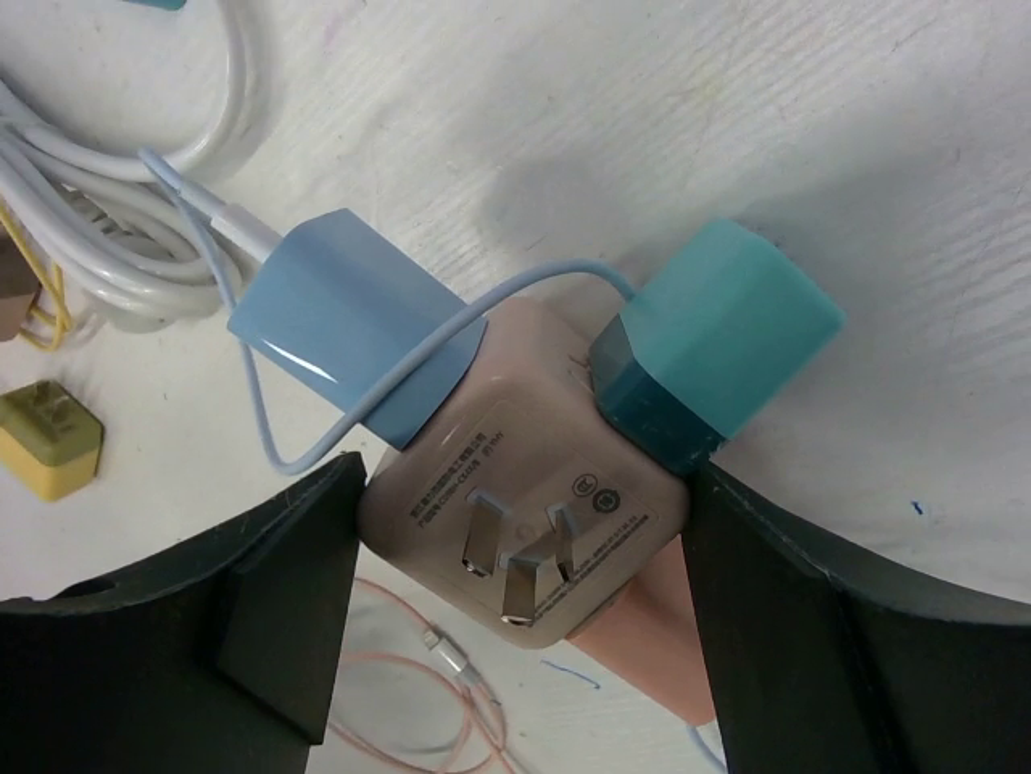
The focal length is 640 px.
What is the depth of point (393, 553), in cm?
13.6
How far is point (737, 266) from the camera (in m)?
0.115
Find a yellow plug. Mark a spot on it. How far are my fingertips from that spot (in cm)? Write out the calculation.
Where the fingertips would meet: pixel (522, 473), depth ≈ 14.9 cm
Yellow plug: pixel (52, 439), depth ≈ 28.9 cm
Forward = object depth − fingertip depth = 28.9 − 14.9 = 14.0 cm
Right of the fingertips ≈ -21.8 cm
Down from the fingertips ≈ 0.2 cm
Distance = √(forward² + right² + down²) = √(14.0² + (-21.8)² + 0.2²) = 25.9 cm
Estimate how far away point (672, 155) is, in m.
0.155
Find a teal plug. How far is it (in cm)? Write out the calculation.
Location: (732, 318)
Opposite edges: (620, 431), (789, 261)
Apparent size = √((789 − 620)² + (431 − 261)²) = 240 px
Actual size ≈ 4.4 cm
Distance = focal length × actual size ÷ apparent size = 640 × 4.4 ÷ 240 = 11.7 cm
